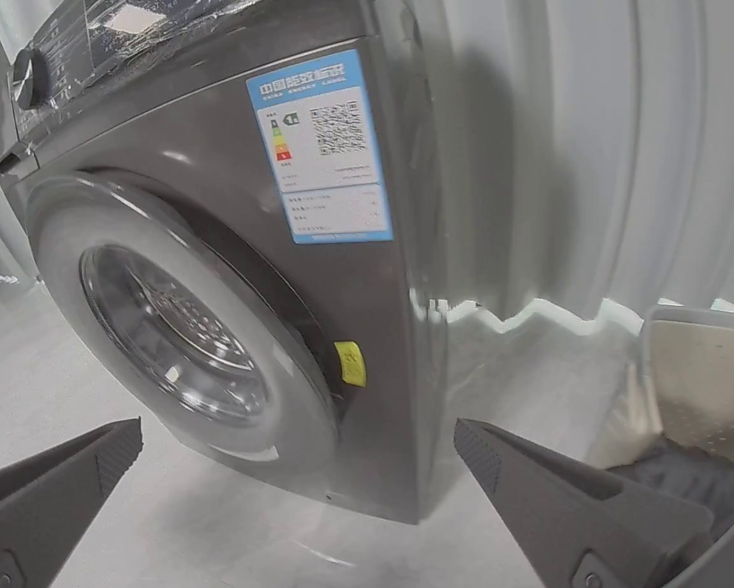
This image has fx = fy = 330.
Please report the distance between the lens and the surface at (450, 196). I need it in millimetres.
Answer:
759 millimetres
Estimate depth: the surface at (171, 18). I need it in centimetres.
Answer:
12.6 centimetres
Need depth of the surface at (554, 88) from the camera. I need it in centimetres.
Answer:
60.3 centimetres
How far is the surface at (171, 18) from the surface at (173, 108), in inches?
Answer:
2.3 inches
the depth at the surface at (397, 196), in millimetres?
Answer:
190 millimetres
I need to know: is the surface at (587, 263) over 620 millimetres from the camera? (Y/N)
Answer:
Y
